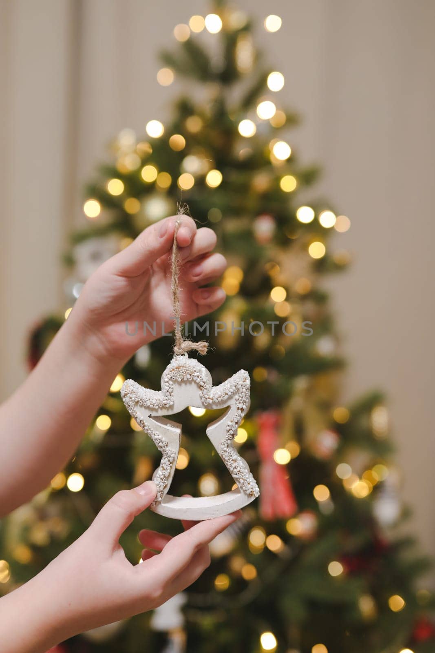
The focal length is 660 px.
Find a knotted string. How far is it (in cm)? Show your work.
Pixel: (175, 292)
Endpoints: (179, 205), (185, 352)
Span in pixels = sqrt((185 - 179)^2 + (352 - 205)^2) = 147 px
Actual span: about 9.4 cm
Depth = focal length * actual span / span in pixels = 660 * 9.4 / 147 = 42.2 cm
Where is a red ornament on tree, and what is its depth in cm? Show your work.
Pixel: (272, 472)
Endpoints: (266, 412), (279, 518)
Span in pixels = sqrt((279 - 266)^2 + (518 - 412)^2) = 107 px
Actual span: about 10.8 cm
Depth = focal length * actual span / span in pixels = 660 * 10.8 / 107 = 66.6 cm
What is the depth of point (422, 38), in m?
0.973
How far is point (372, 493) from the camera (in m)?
0.812
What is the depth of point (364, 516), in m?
0.782
